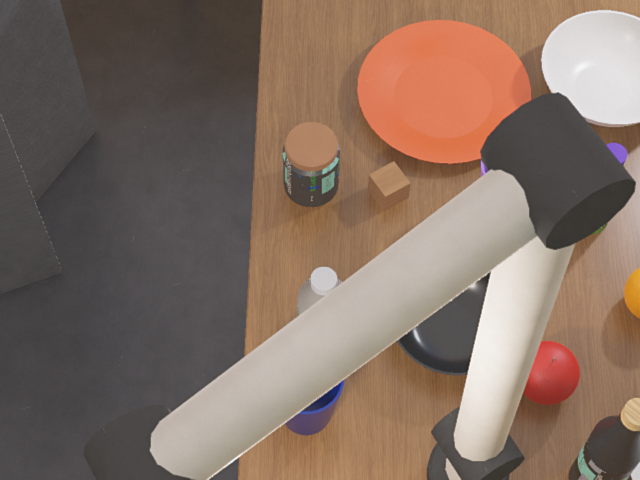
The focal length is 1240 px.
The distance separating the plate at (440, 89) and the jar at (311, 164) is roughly 0.9 ft.
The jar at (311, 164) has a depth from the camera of 5.1 ft.
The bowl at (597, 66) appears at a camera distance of 5.7 ft.
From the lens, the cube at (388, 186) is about 5.3 ft away.
